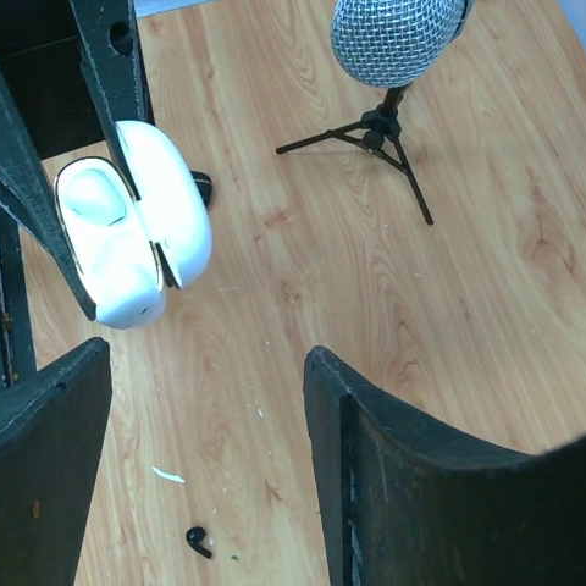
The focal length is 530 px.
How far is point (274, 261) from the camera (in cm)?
56.5
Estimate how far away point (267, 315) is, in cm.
54.7
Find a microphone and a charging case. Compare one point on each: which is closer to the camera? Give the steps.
Microphone: pixel (392, 36), depth ≈ 18.0 cm
Charging case: pixel (136, 237), depth ≈ 15.1 cm
Comparison: 15.1 < 18.0
Closer to the camera: charging case
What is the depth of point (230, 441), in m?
0.510
